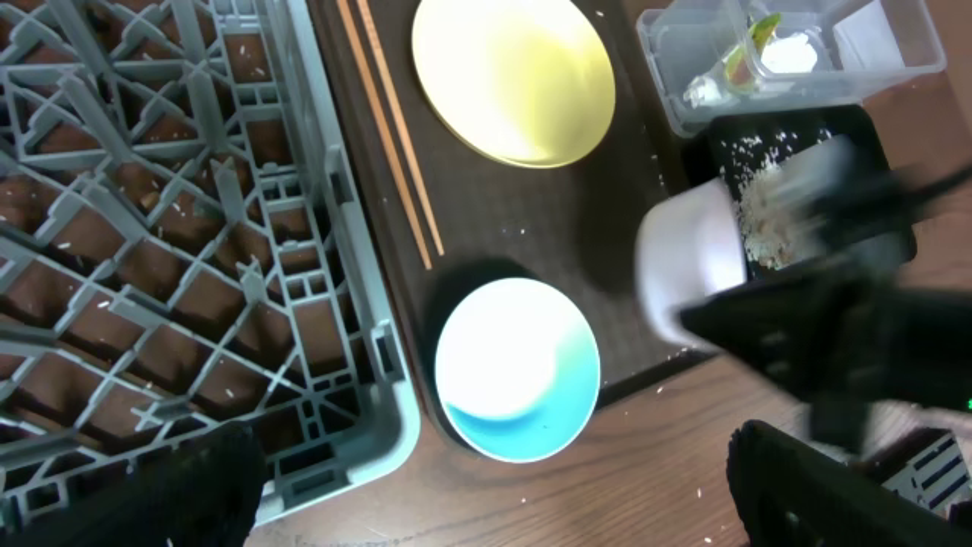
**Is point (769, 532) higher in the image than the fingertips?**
No.

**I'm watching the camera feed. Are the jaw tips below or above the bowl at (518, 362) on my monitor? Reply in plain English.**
In the camera image, the jaw tips are below the bowl at (518, 362).

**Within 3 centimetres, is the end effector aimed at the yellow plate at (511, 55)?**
No.

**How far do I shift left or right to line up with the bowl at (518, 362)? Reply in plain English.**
Compared with the fingertips, the bowl at (518, 362) sits off to the side by 2.2 centimetres right.

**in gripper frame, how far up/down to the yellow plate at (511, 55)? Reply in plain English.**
For the arm to point straight at the yellow plate at (511, 55), its up/down shift in the gripper frame is 5.5 centimetres up.

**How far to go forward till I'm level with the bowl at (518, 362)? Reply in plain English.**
The forward offset of the bowl at (518, 362) from the gripper's fingertips along the tool axis is 23.2 centimetres.

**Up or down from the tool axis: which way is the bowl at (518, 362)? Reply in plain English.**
In the gripper's own frame, pointing straight at the bowl at (518, 362) requires the gripper to move down.

